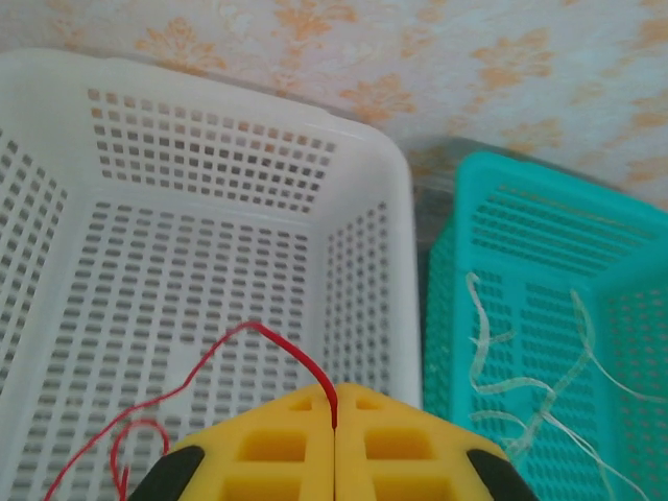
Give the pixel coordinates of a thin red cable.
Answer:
(280, 343)

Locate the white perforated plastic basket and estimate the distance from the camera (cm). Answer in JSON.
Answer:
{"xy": [360, 171], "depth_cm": 29.9}

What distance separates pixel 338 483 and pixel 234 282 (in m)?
0.283

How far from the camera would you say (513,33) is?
257mm

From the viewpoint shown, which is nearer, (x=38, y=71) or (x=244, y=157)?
(x=38, y=71)

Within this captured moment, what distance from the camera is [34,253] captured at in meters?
0.266

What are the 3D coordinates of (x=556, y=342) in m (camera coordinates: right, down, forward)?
(0.223, 0.089, 0.398)

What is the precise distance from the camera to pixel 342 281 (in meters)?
0.308

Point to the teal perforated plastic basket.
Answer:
(444,261)

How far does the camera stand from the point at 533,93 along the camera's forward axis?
0.302 metres

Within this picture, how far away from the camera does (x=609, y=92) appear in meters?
0.300

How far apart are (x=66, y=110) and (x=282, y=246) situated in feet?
0.587

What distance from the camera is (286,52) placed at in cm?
27.3

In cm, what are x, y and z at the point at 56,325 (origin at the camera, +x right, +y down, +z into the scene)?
(-18.6, 5.0, 27.7)

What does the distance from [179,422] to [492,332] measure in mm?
277

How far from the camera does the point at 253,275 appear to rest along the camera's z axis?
1.083ft

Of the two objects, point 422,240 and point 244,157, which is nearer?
point 244,157

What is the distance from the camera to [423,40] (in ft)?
0.859

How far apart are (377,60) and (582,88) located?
154 mm
